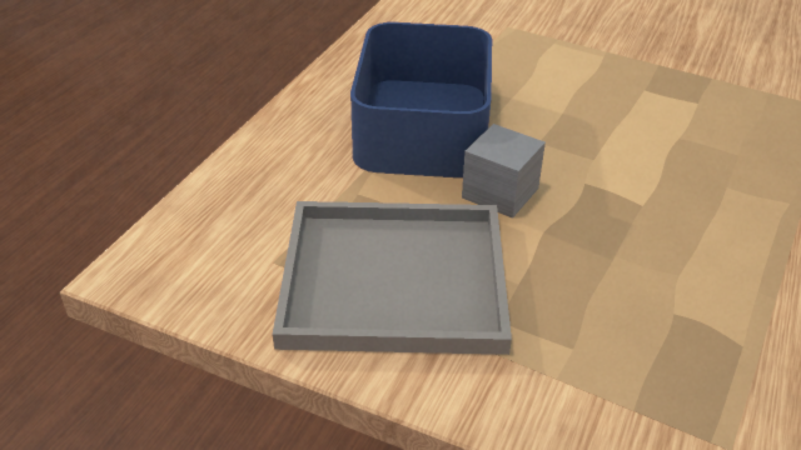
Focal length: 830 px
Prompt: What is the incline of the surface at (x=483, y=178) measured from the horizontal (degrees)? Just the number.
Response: 90

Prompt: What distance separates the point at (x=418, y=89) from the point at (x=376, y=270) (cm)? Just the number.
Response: 27

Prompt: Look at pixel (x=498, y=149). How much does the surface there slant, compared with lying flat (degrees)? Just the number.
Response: 0

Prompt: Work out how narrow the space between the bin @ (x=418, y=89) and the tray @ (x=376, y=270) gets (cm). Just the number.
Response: 6

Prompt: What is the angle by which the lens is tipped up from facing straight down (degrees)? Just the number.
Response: 50

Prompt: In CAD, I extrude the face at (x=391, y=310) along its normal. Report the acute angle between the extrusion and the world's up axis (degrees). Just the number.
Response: 0

